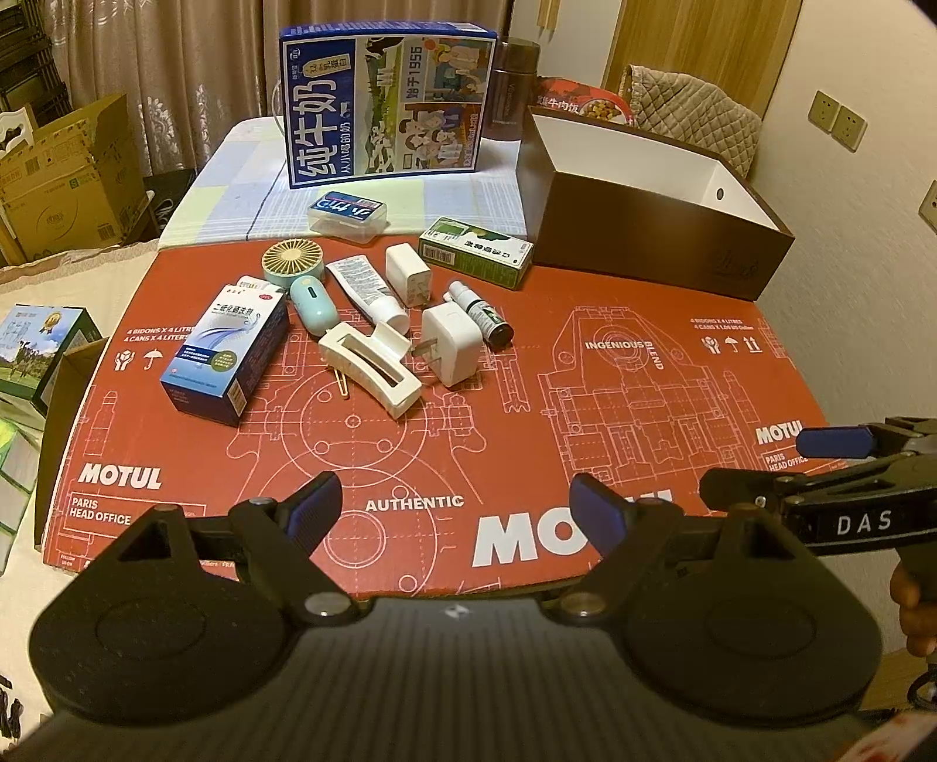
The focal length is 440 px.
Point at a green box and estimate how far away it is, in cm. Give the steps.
Pixel: (475, 251)
Edges: (422, 233), (527, 268)
Span in pixels = sqrt((527 - 422)**2 + (268 - 233)**2) = 111 px
Real span ~ 11.9 cm
Distance from the camera = focal length * real span / span in pixels = 440 * 11.9 / 111 = 47.2 cm
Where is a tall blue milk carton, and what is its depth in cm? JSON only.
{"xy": [387, 105], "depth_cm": 49.0}
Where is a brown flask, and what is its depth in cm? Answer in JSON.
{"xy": [512, 87], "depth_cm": 64.7}
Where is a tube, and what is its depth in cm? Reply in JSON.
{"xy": [366, 288], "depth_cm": 41.0}
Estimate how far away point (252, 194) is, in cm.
53.1
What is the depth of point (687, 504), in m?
0.31
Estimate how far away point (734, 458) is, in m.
0.34
